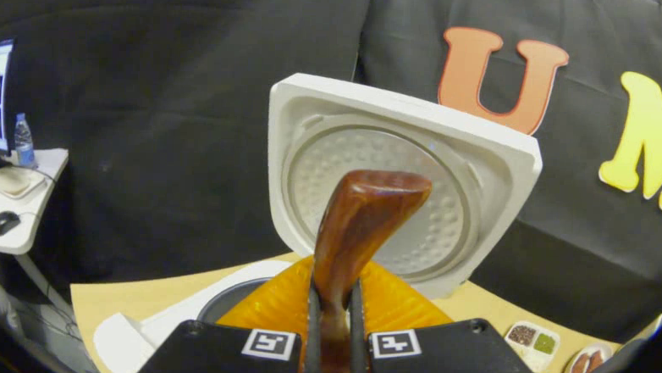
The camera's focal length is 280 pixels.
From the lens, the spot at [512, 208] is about 0.151 meters away.
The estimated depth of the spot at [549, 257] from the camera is 0.452 meters.
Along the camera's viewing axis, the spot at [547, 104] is 0.421 meters out.
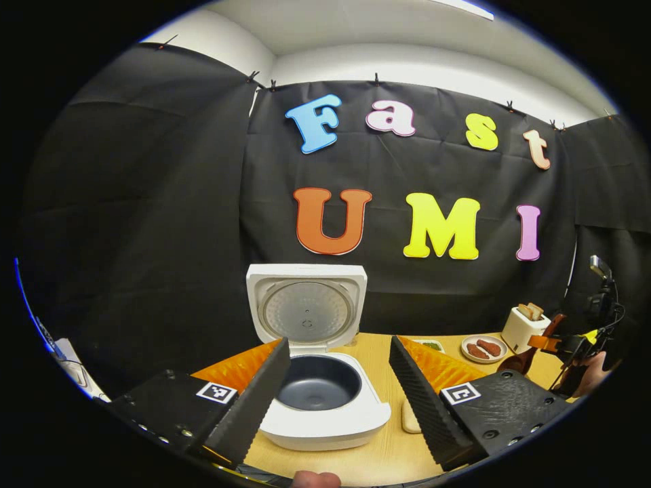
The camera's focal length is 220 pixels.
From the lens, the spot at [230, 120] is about 0.726 meters away.
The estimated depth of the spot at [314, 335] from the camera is 0.436 meters.
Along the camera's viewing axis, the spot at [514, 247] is 0.644 meters out.
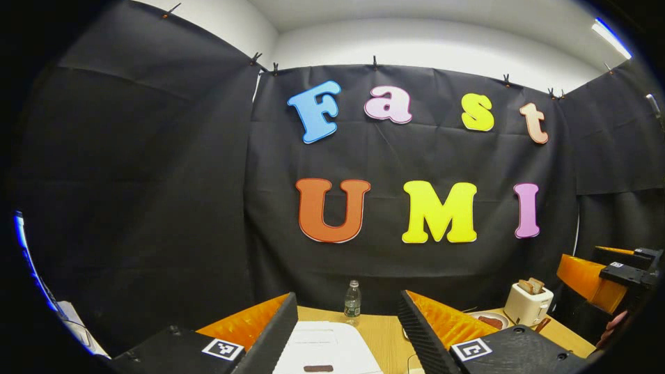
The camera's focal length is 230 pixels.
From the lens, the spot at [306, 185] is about 0.921 meters away.
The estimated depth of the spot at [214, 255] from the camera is 0.742 meters.
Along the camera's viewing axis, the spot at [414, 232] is 0.801 meters out.
